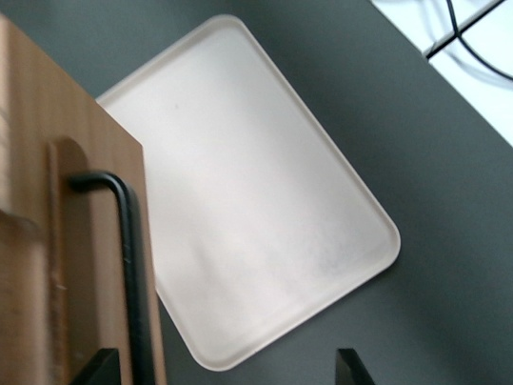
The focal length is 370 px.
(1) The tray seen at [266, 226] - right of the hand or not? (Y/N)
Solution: Y.
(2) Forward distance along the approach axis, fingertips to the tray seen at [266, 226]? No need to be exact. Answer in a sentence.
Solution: In the pointing direction, the distance still to close between the jaws and the tray seen at [266, 226] is 29 cm.
